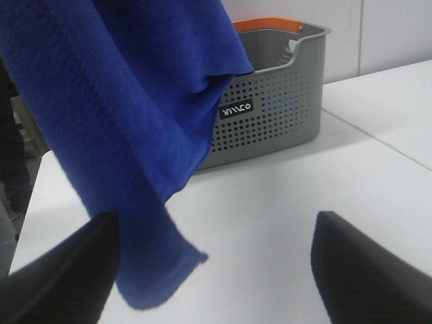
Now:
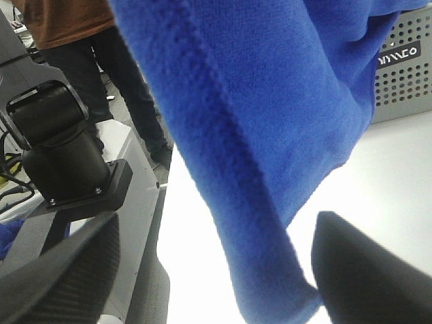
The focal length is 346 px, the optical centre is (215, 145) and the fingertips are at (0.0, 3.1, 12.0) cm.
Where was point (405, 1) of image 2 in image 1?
[228, 66]
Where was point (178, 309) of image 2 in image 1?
out of view
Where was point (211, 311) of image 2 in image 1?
out of view
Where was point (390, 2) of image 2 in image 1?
[218, 66]
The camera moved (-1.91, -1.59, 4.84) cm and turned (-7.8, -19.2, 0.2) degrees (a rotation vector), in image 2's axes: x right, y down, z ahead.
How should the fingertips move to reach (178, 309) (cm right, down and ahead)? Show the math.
Same point in image 1: out of view, so can't triangulate
Estimated depth: about 34.2 cm
Right of the camera: about -3.6 cm
Down from the camera: about 16.0 cm
Offset = (right, down, depth) - fingertips = (-3.6, 16.0, 34.2) - (0.0, 3.1, 12.0) = (-3.6, 12.9, 22.2) cm
Would the fingertips close on that exact spot? no
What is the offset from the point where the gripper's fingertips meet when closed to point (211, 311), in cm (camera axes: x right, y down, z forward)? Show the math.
Same point in image 1: out of view, so can't triangulate
Estimated depth: about 33.1 cm
Right of the camera: about -0.4 cm
Down from the camera: about 15.7 cm
Offset = (right, down, depth) - fingertips = (-0.4, 15.7, 33.1) - (0.0, 3.1, 12.0) = (-0.4, 12.6, 21.1) cm
Would the fingertips close on that exact spot? no
